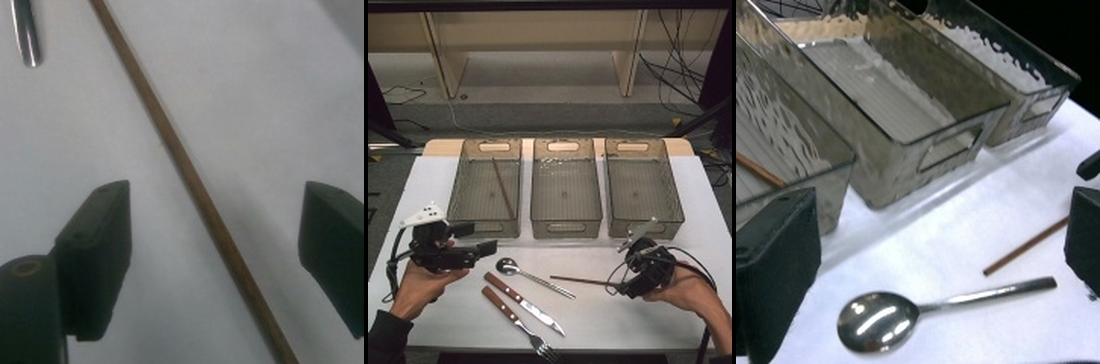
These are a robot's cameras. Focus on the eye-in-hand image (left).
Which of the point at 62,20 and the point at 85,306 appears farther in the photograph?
the point at 62,20

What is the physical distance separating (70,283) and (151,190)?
0.075m

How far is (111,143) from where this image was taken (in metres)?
0.143

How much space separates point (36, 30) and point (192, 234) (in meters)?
0.115

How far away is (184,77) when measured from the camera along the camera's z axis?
0.144 m

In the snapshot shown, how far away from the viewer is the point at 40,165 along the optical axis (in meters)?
0.144

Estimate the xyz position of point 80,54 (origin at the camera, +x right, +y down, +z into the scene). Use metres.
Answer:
(-0.045, -0.056, 0.147)

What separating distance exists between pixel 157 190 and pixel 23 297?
86 mm

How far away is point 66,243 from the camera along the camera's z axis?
2.69 inches

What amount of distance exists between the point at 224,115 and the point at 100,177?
0.194 ft

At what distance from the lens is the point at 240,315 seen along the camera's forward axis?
13.5 cm

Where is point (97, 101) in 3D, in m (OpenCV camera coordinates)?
(-0.037, -0.035, 0.145)

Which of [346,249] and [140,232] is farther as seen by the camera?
[140,232]

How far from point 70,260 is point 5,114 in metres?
0.107

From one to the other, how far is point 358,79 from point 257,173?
0.059m

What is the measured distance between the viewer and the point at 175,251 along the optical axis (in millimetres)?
138

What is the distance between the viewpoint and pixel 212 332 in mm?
135

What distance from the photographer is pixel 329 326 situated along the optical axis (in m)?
0.132

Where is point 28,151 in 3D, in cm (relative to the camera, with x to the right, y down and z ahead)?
(-6.7, -1.3, 14.5)

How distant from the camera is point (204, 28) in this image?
14.5cm

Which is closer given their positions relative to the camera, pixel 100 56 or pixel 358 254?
pixel 358 254
